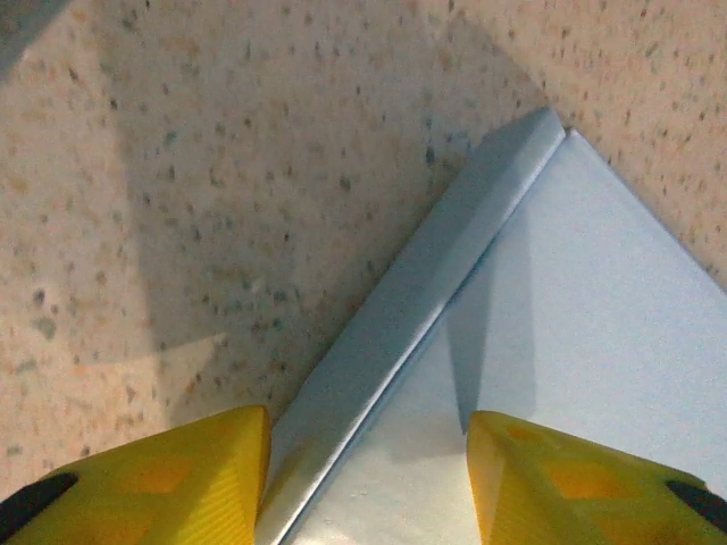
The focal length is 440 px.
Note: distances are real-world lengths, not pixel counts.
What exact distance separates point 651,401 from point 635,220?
0.044 meters

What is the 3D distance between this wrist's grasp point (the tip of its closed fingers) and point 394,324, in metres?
0.024

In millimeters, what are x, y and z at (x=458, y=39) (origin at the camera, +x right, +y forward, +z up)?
(27, 126, 67)

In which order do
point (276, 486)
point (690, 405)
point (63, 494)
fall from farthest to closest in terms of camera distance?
point (690, 405)
point (276, 486)
point (63, 494)

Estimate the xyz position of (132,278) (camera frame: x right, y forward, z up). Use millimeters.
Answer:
(-56, 107, -2)

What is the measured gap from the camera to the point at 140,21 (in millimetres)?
104

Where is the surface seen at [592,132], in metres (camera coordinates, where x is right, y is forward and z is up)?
(0.074, 0.141, 0.045)

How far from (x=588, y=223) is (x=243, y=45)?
0.093 metres

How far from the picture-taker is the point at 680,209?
15.3cm

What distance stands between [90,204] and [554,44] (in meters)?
0.139

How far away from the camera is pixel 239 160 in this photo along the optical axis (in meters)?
0.112

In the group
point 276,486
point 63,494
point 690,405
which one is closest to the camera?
point 63,494

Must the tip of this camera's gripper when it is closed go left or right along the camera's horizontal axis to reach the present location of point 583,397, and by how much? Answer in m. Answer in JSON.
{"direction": "right", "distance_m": 0.048}

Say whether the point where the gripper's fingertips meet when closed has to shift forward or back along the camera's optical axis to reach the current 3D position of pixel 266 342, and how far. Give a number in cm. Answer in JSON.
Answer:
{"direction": "forward", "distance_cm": 2.4}

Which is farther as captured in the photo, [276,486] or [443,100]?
[443,100]

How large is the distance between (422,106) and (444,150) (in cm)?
1.4

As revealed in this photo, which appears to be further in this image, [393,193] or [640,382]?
[393,193]

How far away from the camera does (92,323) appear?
0.345 feet

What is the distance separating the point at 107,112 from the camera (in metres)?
0.104

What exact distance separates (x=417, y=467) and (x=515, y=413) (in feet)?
0.078

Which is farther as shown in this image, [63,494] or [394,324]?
[394,324]

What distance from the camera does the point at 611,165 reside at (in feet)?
0.471

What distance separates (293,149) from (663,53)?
5.11 inches

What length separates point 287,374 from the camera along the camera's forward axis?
11.9cm

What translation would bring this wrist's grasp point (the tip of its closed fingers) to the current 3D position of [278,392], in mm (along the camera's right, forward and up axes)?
(-24, 25, 2)

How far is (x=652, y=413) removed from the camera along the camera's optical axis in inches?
4.15

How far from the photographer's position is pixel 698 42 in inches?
5.93
